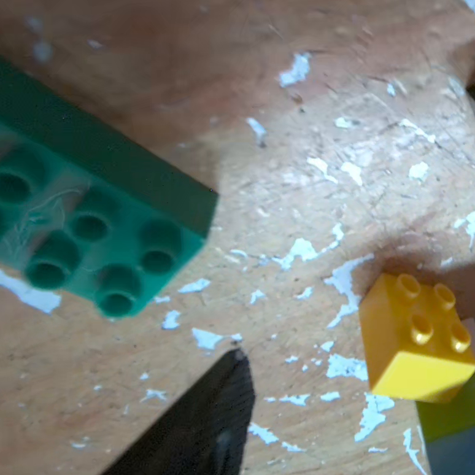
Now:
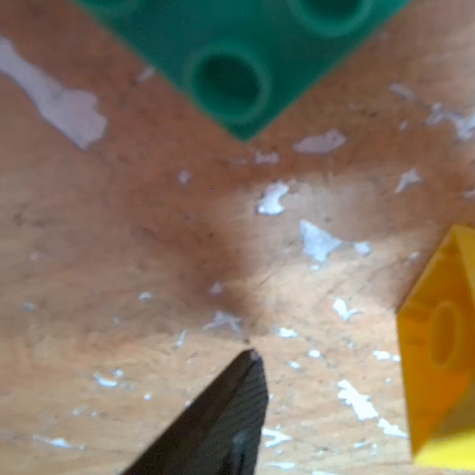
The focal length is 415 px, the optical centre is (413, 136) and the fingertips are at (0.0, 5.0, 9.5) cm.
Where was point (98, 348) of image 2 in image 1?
[70, 424]
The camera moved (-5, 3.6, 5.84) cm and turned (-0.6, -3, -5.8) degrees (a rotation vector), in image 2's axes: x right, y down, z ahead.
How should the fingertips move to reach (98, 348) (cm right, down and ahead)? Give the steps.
In image 1: (70, 424)
Lens distortion: small, but non-square pixels can throw off triangulation
Estimated depth ~ 9.6 cm
Right of the camera ~ -7.4 cm
Down from the camera ~ 4.6 cm
From the fingertips = (right, down, depth) - fingertips = (-7.4, 4.6, 9.6) - (0.0, 5.0, 9.5) = (-7.4, -0.4, 0.1) cm
Would the fingertips close on that exact spot? no
